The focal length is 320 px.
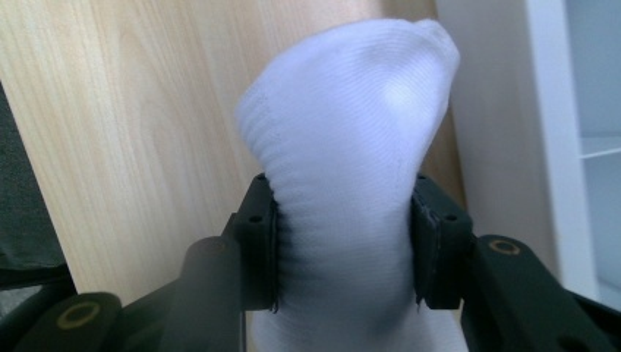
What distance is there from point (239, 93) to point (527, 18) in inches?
4.92

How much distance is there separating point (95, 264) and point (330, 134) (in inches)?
6.74

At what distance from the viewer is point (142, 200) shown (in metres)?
0.174

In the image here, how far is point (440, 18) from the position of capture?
158mm

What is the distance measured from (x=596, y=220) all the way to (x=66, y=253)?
0.297 m

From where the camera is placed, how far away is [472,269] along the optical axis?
2.64 inches

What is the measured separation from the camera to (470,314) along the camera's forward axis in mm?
69

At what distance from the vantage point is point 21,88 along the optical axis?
16.6cm

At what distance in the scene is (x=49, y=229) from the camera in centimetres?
24.9

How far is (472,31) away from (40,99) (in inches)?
8.37

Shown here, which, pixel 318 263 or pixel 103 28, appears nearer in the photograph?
pixel 318 263

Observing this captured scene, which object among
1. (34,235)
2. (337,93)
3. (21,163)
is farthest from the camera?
(34,235)

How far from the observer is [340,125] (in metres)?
0.080

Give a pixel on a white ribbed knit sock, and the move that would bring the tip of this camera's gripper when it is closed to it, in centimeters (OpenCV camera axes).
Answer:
(352, 154), offset (0.2, -1.2, -3.2)

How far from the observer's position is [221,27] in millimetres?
162

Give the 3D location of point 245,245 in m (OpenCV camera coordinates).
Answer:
(-0.015, 0.016, 0.075)

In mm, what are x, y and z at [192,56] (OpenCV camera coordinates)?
(-61, -61, 164)

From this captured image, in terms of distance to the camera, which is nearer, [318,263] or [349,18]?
[318,263]
